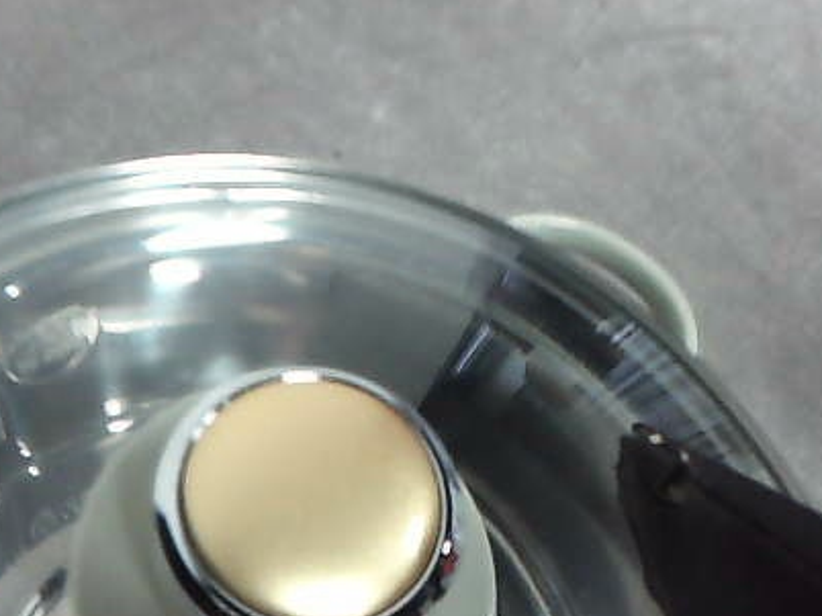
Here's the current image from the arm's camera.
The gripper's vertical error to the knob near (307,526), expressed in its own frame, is 1.4 centimeters down.
